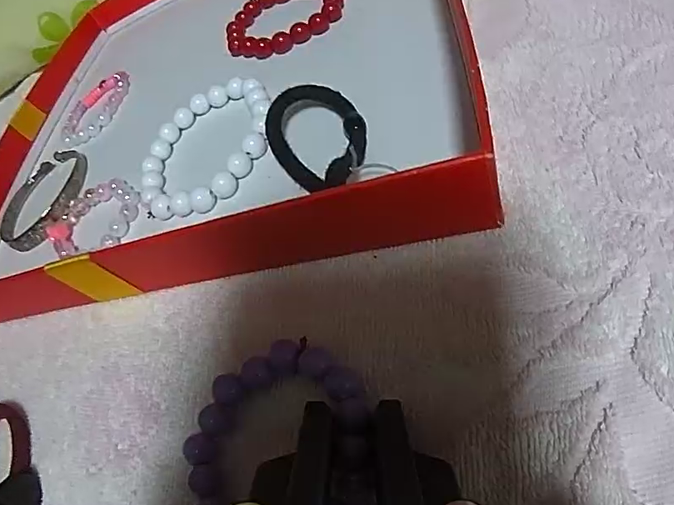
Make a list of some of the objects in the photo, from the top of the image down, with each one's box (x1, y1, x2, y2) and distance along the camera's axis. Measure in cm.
- white bead bracelet: [141, 78, 271, 220]; 18.3 cm
- black braided bracelet: [265, 84, 367, 193]; 15.8 cm

